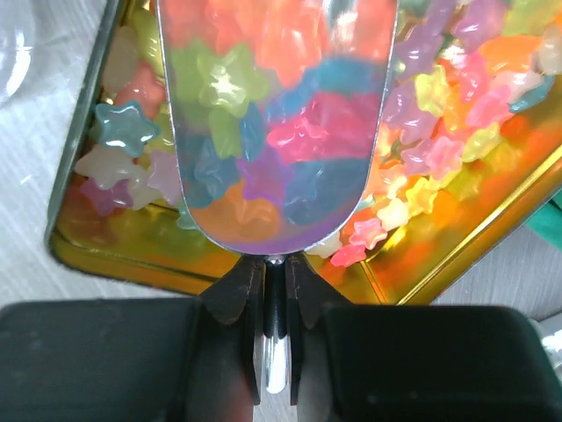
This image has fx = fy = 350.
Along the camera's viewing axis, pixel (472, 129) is 15.8 cm out.
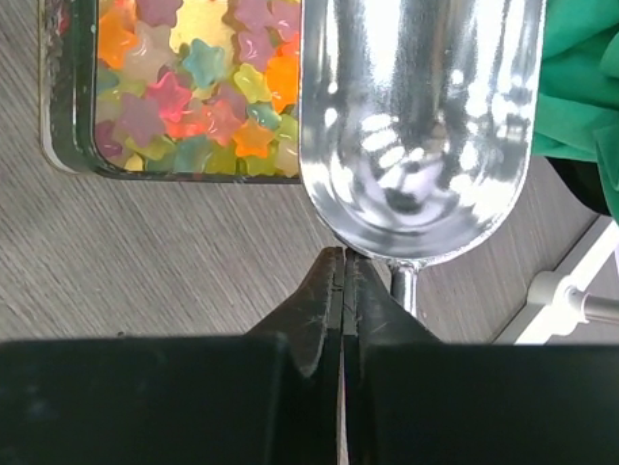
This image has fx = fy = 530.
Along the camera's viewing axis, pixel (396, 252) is 13.4 cm out.
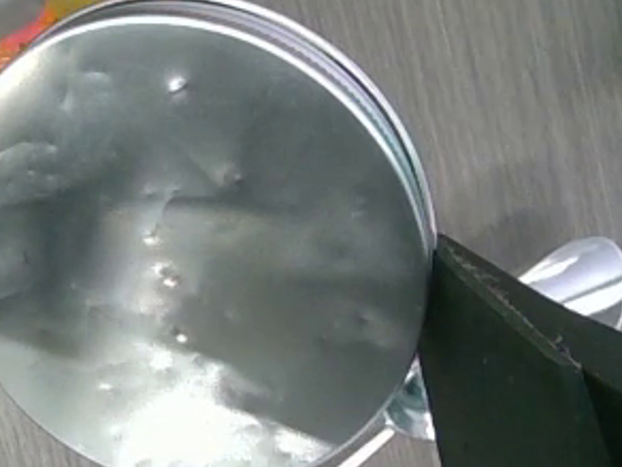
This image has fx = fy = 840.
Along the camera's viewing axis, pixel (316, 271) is 12.9 cm out.
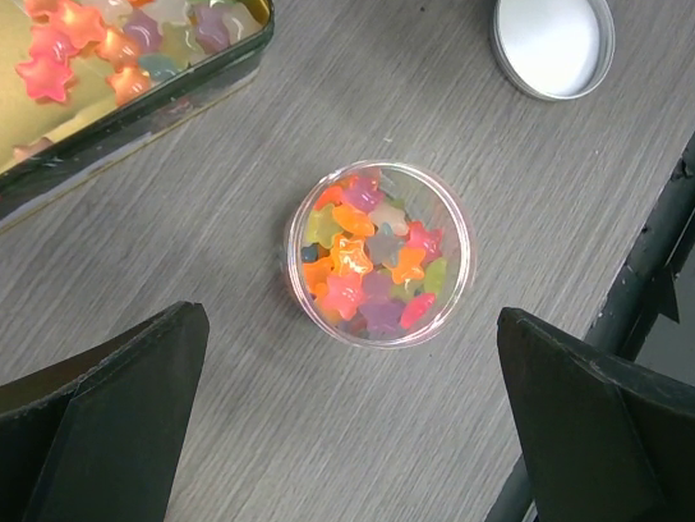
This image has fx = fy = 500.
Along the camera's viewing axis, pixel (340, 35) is 27.1 cm out.
